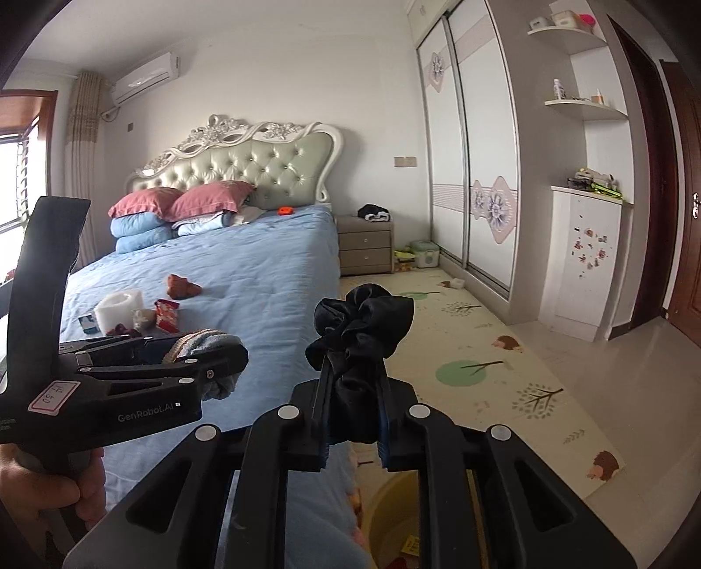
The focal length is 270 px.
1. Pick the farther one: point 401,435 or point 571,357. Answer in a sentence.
Of point 401,435 and point 571,357, the one farther from the camera is point 571,357.
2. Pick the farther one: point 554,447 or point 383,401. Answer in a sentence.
Of point 554,447 and point 383,401, the one farther from the camera is point 554,447.
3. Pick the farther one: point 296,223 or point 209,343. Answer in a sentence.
Of point 296,223 and point 209,343, the one farther from the camera is point 296,223.
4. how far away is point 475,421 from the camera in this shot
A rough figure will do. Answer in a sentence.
Point 475,421 lies at roughly 724 millimetres from the camera.
